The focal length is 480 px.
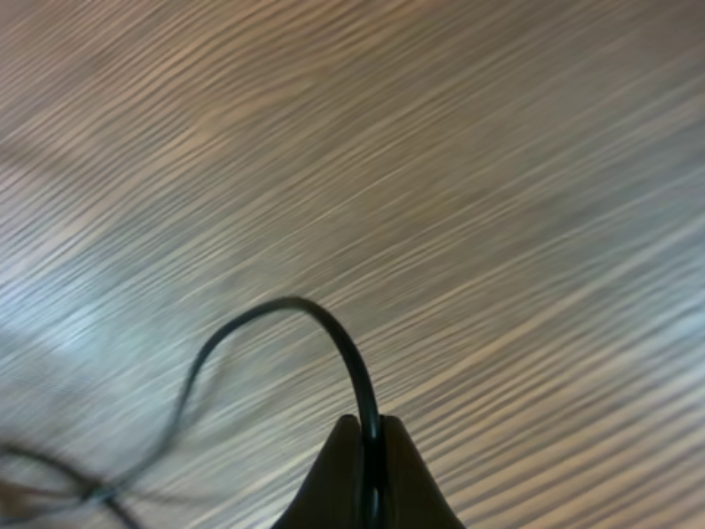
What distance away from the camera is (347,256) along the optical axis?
0.603 feet

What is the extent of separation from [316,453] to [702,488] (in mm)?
156

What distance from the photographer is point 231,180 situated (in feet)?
0.603

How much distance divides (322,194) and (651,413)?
0.154 meters

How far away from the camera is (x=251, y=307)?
18.9 centimetres

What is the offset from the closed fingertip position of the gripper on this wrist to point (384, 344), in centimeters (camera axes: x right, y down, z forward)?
(0.9, -0.3, 9.2)

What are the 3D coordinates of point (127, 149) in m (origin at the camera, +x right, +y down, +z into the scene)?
(-0.086, -0.044, 0.186)

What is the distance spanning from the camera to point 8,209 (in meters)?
0.192

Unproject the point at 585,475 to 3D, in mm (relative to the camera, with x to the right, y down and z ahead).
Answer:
(94, 85, 187)

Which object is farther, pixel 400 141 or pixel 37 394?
pixel 37 394

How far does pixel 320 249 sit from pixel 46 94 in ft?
0.397

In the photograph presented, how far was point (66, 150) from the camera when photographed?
0.188 m

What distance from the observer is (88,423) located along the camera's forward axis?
7.90 inches

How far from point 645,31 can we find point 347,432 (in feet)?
0.577

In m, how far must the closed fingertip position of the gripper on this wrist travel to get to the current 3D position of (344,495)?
0.033

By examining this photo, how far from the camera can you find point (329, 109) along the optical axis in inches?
7.00

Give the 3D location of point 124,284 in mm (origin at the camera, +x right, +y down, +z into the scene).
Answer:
(-90, 8, 192)

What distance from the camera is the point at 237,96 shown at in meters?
0.180

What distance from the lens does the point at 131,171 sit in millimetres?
187

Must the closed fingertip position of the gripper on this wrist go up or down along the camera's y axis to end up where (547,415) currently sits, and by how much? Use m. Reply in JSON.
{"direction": "down", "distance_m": 0.025}

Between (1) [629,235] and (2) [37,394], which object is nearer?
(1) [629,235]

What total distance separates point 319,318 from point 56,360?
0.361 ft

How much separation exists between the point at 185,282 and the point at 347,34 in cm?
11.3

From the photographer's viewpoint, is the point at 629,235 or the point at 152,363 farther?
the point at 152,363

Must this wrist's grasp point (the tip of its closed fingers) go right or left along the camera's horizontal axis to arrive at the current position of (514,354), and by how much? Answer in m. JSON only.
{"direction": "right", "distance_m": 0.060}
